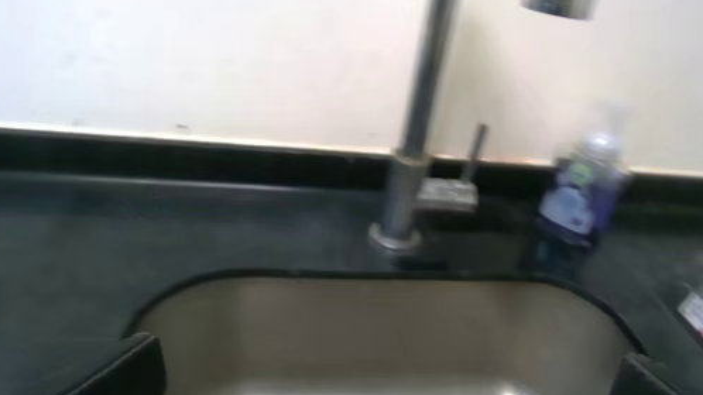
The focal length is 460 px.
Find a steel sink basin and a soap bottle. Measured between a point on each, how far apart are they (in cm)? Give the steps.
Steel sink basin: at (338, 368), depth ≈ 49.6 cm
Soap bottle: at (579, 199), depth ≈ 49.3 cm
Gap across the image ≈ 31.6 cm
Depth gap = 49.6 - 49.3 = 0.3 cm
Distance = √(gap across the image² + depth gap²) = √(31.6² + 0.3²) = 31.6 cm
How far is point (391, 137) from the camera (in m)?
0.524
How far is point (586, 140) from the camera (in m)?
0.473
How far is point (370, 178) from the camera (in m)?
0.530
